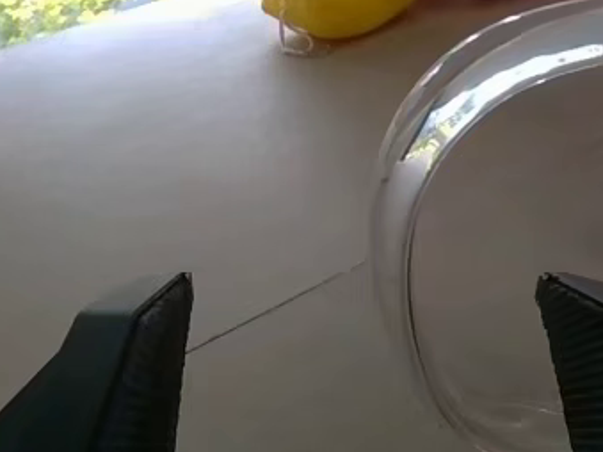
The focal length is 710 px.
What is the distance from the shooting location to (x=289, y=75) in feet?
1.111

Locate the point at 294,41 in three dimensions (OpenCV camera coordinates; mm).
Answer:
(-4, -98, 376)

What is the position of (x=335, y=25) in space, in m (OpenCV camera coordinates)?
(0.017, -0.098, 0.348)

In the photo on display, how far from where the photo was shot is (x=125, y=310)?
79 millimetres

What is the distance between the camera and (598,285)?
9.4 cm

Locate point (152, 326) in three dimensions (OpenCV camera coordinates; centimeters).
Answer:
(-1.7, 1.1, 7.9)

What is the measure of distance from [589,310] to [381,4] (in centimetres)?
28.5

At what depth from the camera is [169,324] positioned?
0.291 feet

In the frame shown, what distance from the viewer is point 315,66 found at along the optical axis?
34.2 centimetres

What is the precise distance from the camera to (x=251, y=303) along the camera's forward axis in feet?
0.597

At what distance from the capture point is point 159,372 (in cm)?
8.1

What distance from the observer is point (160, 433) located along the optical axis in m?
0.081

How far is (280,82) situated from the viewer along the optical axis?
33.4cm
